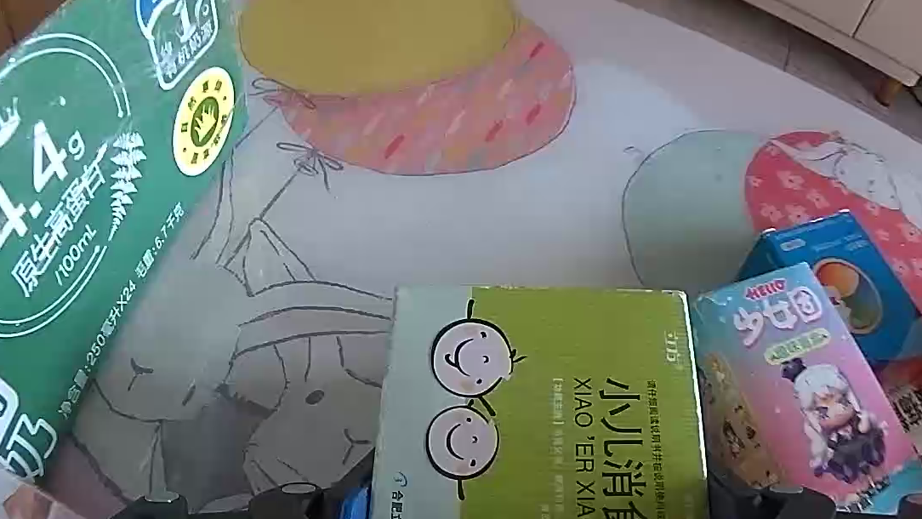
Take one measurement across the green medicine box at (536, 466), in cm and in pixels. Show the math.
Actual span: about 5.9 cm
Opposite edges: (375, 465), (705, 468)
Span in the image = sqrt((705 - 375)^2 + (468 - 465)^2) = 330 px
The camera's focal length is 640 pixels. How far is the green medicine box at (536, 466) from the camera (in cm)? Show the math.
Depth = focal length * actual span / span in the image = 640 * 5.9 / 330 = 11.4 cm
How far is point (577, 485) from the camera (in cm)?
10.7
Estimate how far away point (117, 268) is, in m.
0.159
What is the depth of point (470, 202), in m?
0.218
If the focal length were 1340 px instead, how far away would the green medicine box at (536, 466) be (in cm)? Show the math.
Depth = focal length * actual span / span in the image = 1340 * 5.9 / 330 = 24.0 cm
